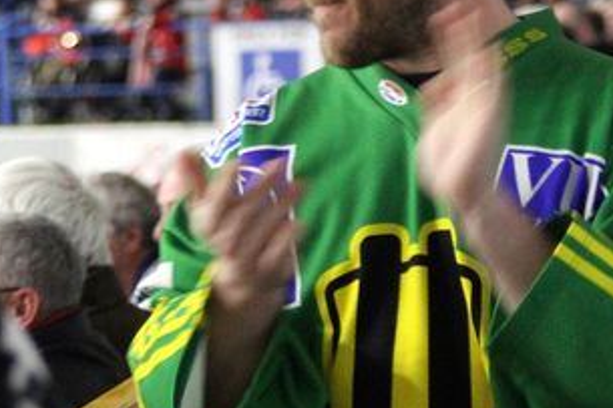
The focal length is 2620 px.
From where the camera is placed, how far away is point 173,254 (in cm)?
291

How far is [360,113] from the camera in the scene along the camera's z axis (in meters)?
2.86

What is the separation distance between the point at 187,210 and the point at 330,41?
0.25 metres

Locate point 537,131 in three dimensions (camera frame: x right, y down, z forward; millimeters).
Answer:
(248, -77, 2806)

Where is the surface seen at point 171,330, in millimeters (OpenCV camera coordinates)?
(-141, 133, 2746)

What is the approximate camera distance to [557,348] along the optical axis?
2.60m

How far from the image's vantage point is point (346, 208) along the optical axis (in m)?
2.82

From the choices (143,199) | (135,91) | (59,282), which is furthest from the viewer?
(135,91)

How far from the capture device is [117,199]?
6.71 meters

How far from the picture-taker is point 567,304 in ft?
8.49

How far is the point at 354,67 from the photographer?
283cm

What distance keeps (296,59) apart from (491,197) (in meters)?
14.1

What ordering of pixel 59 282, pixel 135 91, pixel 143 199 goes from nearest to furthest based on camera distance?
pixel 59 282 < pixel 143 199 < pixel 135 91

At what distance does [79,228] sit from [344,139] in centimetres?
279

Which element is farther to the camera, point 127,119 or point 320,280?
point 127,119

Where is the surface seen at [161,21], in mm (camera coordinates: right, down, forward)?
(-1168, -1477, 21167)

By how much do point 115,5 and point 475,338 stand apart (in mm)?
20711

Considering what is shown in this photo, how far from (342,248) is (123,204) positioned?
12.8 ft

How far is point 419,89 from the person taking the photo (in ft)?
9.34

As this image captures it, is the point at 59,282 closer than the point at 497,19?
No

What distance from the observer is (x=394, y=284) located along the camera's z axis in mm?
2790

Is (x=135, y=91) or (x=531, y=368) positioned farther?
(x=135, y=91)

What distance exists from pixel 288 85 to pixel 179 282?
0.25 meters
